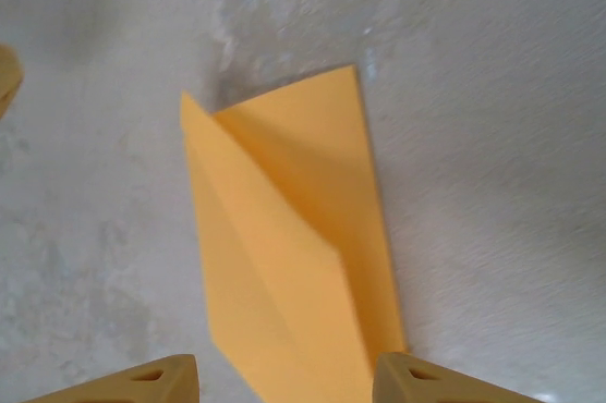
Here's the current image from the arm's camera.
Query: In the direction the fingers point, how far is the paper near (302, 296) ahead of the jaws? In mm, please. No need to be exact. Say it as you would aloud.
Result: Sixty-eight millimetres
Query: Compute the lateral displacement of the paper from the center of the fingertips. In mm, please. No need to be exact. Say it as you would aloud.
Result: Six millimetres to the right
